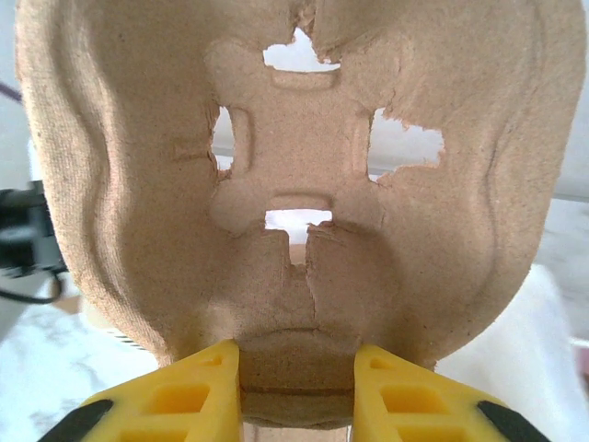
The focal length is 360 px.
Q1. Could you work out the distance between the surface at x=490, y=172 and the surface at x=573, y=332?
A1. 55.6 centimeters

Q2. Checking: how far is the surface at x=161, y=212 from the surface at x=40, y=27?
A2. 4.2 centimeters

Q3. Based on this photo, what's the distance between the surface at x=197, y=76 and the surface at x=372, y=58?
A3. 4.3 centimeters

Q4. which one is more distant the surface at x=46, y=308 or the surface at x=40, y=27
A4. the surface at x=46, y=308

